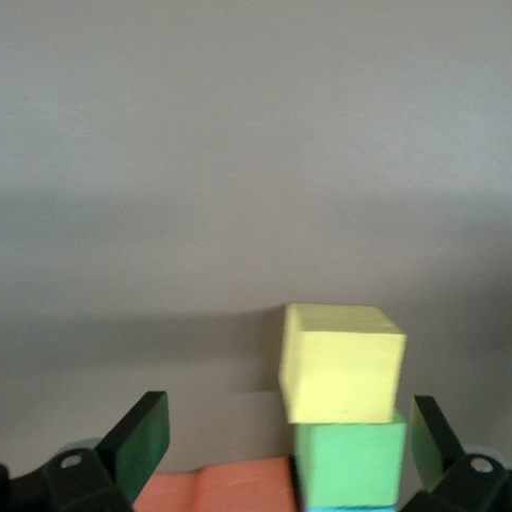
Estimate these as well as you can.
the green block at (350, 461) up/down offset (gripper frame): Down: 5.8 centimeters.
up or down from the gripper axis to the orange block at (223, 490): Down.
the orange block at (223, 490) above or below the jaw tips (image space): Below.
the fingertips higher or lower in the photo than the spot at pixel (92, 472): Higher.
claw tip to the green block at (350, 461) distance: 9.2 centimeters.
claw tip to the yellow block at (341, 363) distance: 6.9 centimeters.
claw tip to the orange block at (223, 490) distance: 16.6 centimeters.
